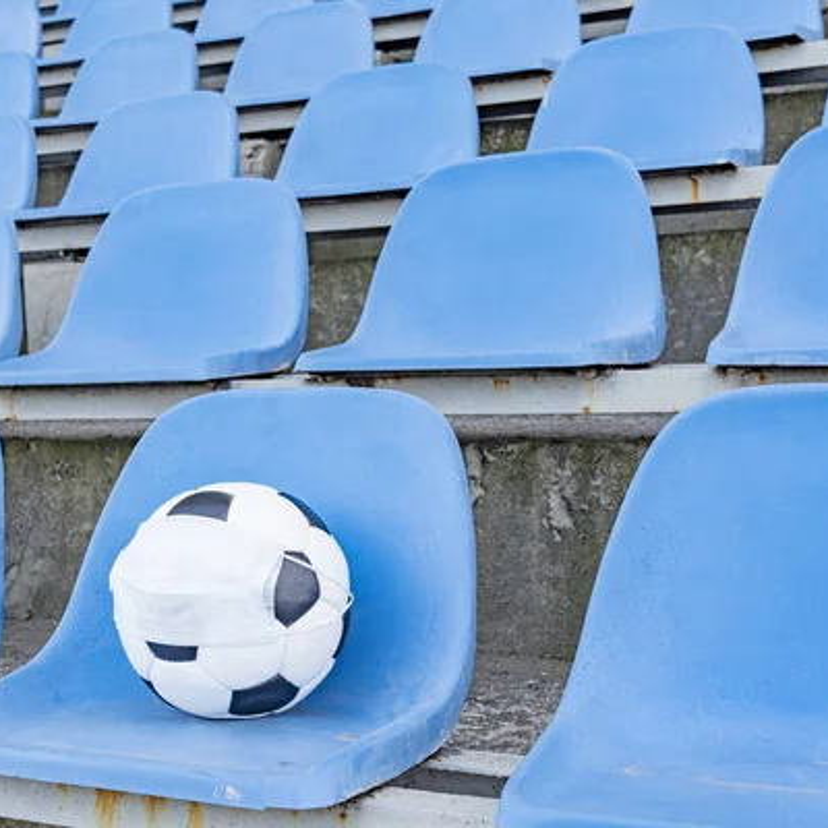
Along the camera's viewing axis, the blue stadium seat at pixel (373, 671) is 2.04m out.
The physical width of the soccer ball at pixel (232, 601) comes out to 0.21m.
